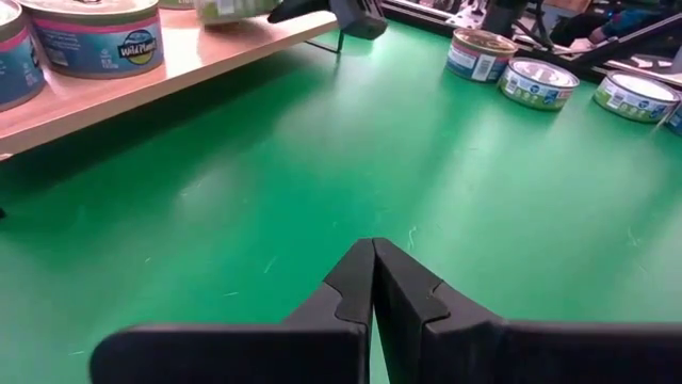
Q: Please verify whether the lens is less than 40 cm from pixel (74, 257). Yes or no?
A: yes
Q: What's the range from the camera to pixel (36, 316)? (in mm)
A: 159 mm from the camera.
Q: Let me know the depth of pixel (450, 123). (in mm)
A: Maybe 361 mm.
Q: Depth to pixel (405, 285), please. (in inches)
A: Roughly 2.8 in from the viewpoint.
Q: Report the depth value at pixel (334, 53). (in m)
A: Roughly 0.459 m.
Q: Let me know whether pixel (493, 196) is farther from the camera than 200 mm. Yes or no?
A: yes
